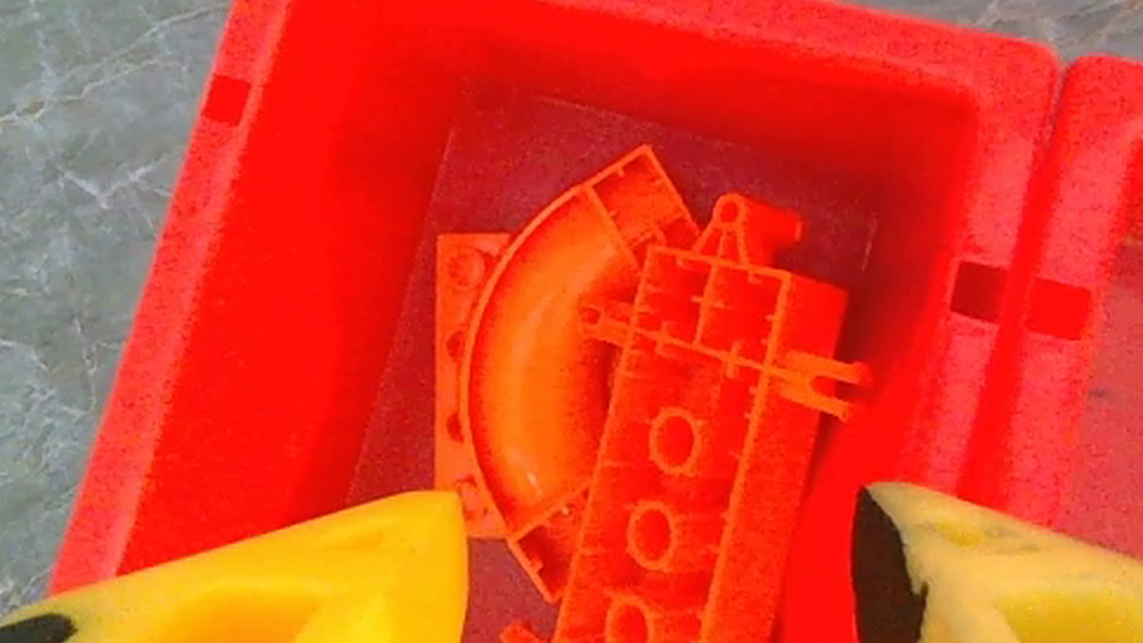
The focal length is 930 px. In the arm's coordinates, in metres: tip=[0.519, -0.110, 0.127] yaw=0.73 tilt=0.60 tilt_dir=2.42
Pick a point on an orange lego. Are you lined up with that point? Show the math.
Orange lego: pixel (726, 377)
Where the gripper would land, going straight down: (679, 454)
Gap right in the image ≈ 0.008 m
Gap up in the image ≈ 0.013 m
Image right, in the arm's axes = (cos(yaw), sin(yaw)) = (cos(0.73), sin(0.73)) = (0.745, 0.667)
Image up, in the arm's axes = (-sin(yaw), cos(yaw)) = (-0.667, 0.745)
Move = gap right · image right + gap up · image up = 0.008 · (0.745, 0.667) + 0.013 · (-0.667, 0.745) = (-0.003, 0.015) m
Goal = tip + move = (0.519, -0.110) + (-0.003, 0.015) = (0.516, -0.095) m
Distance to move = √((-0.003)² + 0.015²) = 0.015 m
Lined up (within 0.02 m)? 0.015 < 0.02, so yes
